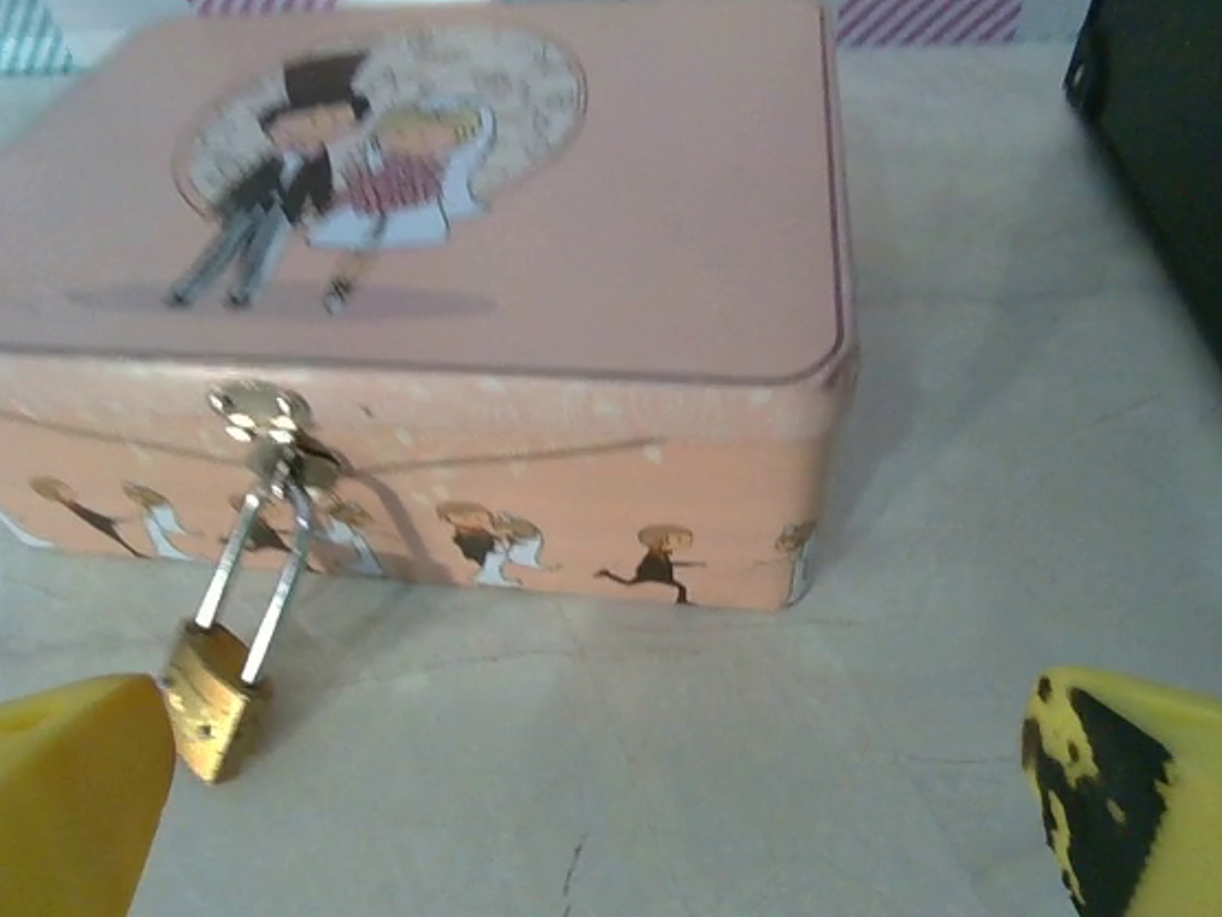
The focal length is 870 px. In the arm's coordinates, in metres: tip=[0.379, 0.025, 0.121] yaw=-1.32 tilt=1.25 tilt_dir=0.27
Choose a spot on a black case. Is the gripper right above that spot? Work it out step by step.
Black case: pixel (1207, 148)
Spot straight below the gripper: below the image
Offset right in the image ≈ 0.176 m
Offset up in the image ≈ 0.182 m
Image right, in the arm's axes = (cos(yaw), sin(yaw)) = (cos(-1.32), sin(-1.32)) = (0.248, -0.969)
Image up, in the arm's axes = (-sin(yaw), cos(yaw)) = (0.969, 0.248)
Move = offset right * image right + offset up * image up = 0.176 * (0.248, -0.969) + 0.182 * (0.969, 0.248) = (0.220, -0.125) m
Target = tip + move = (0.379, 0.025) + (0.220, -0.125) = (0.599, -0.100) m
Length of the move = sqrt(0.220^2 + (-0.125)^2) = 0.253 m
Lined up (within 0.02 m)? 0.253 >= 0.02, so no
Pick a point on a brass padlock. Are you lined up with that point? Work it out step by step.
Brass padlock: pixel (218, 693)
Spot straight below the gripper: below the image
Offset right in the image ≈ -0.094 m
Offset up in the image ≈ 0.050 m
Image right, in the arm's axes = (cos(yaw), sin(yaw)) = (cos(-1.32), sin(-1.32)) = (0.248, -0.969)
Image up, in the arm's axes = (-sin(yaw), cos(yaw)) = (0.969, 0.248)
Move = offset right * image right + offset up * image up = -0.094 * (0.248, -0.969) + 0.050 * (0.969, 0.248) = (0.025, 0.103) m
Target = tip + move = (0.379, 0.025) + (0.025, 0.103) = (0.404, 0.128) m
Length of the move = sqrt(0.025^2 + 0.103^2) = 0.106 m
Lined up (within 0.02 m)? 0.106 >= 0.02, so no
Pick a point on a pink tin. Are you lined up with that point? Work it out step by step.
Pink tin: pixel (550, 192)
Spot straight below the gripper: below the image
Offset right in the image ≈ -0.011 m
Offset up in the image ≈ 0.143 m
Image right, in the arm's axes = (cos(yaw), sin(yaw)) = (cos(-1.32), sin(-1.32)) = (0.248, -0.969)
Image up, in the arm's axes = (-sin(yaw), cos(yaw)) = (0.969, 0.248)
Move = offset right * image right + offset up * image up = -0.011 * (0.248, -0.969) + 0.143 * (0.969, 0.248) = (0.136, 0.046) m
Target = tip + move = (0.379, 0.025) + (0.136, 0.046) = (0.515, 0.071) m
Length of the move = sqrt(0.136^2 + 0.046^2) = 0.144 m
Lined up (within 0.02 m)? 0.144 >= 0.02, so no
